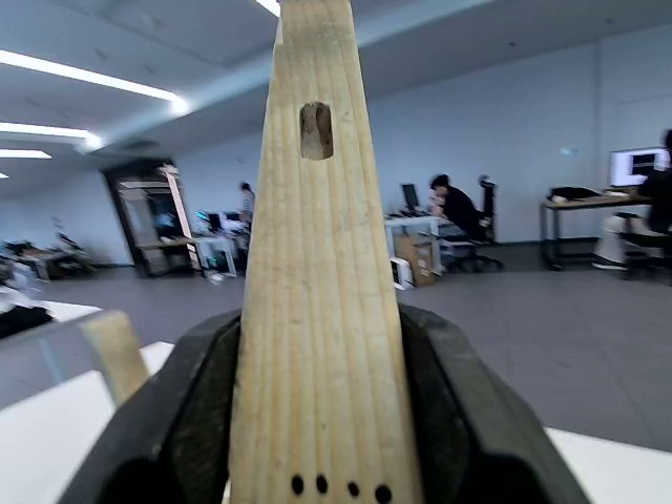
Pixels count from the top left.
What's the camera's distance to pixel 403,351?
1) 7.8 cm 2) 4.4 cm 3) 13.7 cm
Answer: 1)
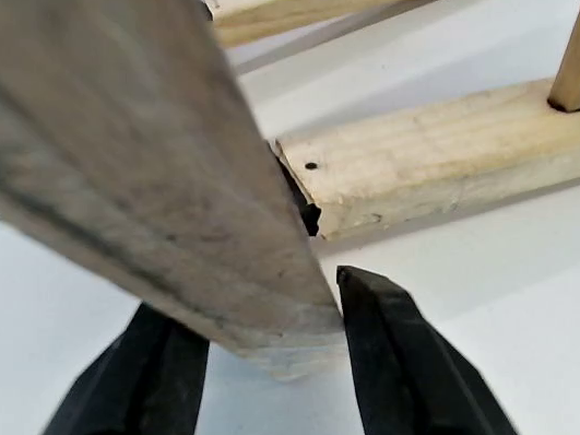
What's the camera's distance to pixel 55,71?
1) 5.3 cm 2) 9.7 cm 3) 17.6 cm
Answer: 1)
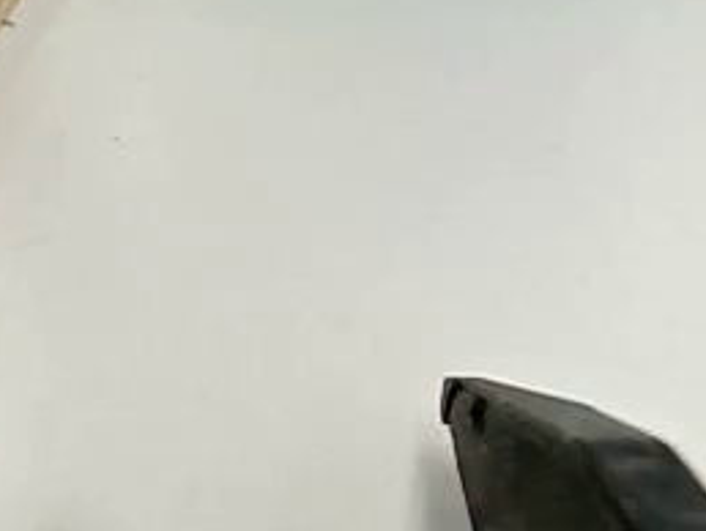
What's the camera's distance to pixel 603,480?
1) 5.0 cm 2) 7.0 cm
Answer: 2)
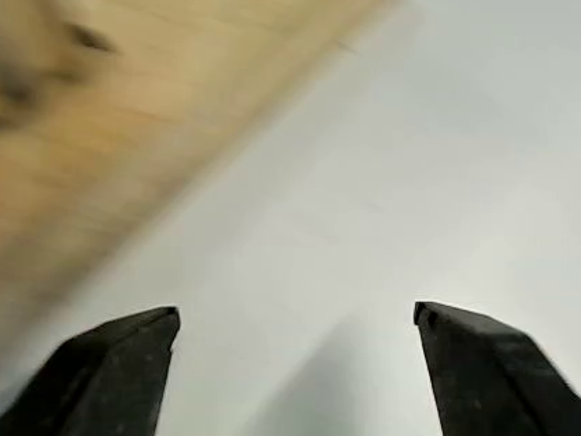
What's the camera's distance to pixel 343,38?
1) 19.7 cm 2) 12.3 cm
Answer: 1)
